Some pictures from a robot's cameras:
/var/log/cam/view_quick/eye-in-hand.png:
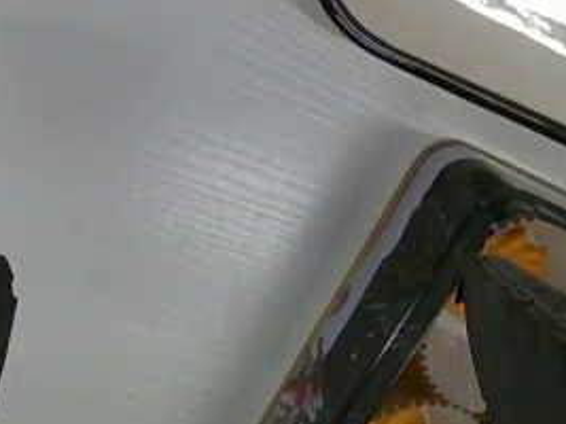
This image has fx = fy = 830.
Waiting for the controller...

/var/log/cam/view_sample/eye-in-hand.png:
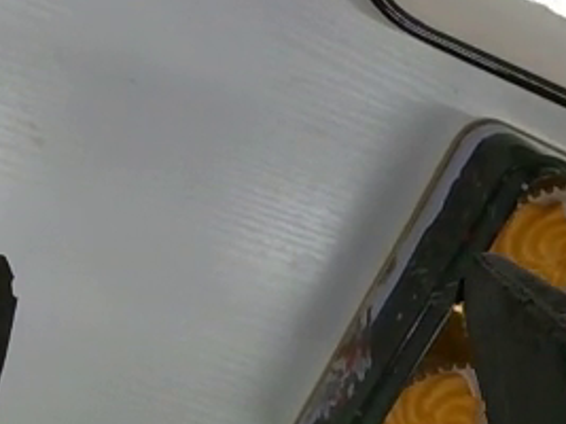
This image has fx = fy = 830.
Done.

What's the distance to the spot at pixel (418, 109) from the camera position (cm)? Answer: 30.8 centimetres.
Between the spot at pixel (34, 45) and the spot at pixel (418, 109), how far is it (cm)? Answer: 13.9 centimetres.
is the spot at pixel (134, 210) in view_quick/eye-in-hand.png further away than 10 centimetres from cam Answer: Yes.
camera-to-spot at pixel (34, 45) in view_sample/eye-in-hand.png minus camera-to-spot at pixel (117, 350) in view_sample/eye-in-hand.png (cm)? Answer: -5.0 centimetres.
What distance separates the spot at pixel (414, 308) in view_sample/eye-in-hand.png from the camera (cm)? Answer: 29.5 centimetres.
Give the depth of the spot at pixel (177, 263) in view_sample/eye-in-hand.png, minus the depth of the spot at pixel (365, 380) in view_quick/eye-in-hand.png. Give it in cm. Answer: 4.7 centimetres.
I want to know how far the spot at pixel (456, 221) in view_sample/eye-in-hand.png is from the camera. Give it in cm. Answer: 29.1 centimetres.
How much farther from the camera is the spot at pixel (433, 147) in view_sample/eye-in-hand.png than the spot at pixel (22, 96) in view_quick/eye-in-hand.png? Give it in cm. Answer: 6.4 centimetres.
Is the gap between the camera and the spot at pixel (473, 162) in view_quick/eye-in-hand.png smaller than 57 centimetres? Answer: Yes.
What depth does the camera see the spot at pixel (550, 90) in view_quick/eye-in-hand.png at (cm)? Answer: 28.7 centimetres.
